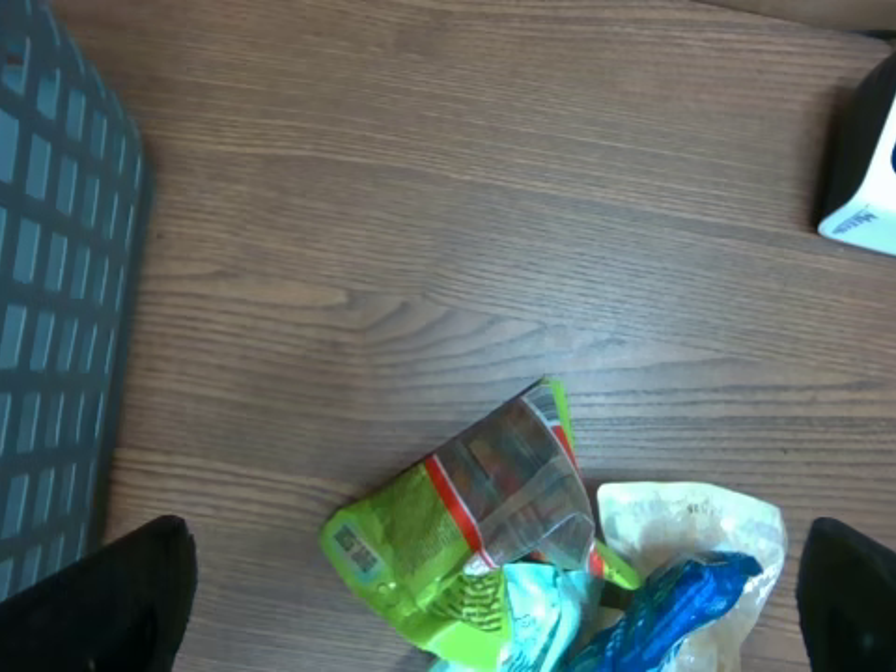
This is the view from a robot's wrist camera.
Prompt: How far do I shift left or right to line up with the grey basket @ (19, 170)? In cm, please.
Response: The sideways correction needed to align the end effector with the grey basket @ (19, 170) is 19.2 cm to the left.

Prompt: Given the gripper's current pointing direction, how far ahead of the fingertips is the grey basket @ (19, 170)? In cm, please.
Response: Depth-wise, along the approach, the grey basket @ (19, 170) lies in front of the fingers by 18.0 cm.

Prompt: If we only count the gripper's forward direction, how far is the blue packet @ (686, 596) from the fingertips? In cm, please.
Response: Moving straight along its axis, the tool tip reaches the level of the blue packet @ (686, 596) after 13.3 cm.

Prompt: Lateral shift needed to align the end effector with the blue packet @ (686, 596)? In cm, please.
Response: Seen from the wrist camera, the blue packet @ (686, 596) is offset from the fingertips by 9.4 cm to the right.

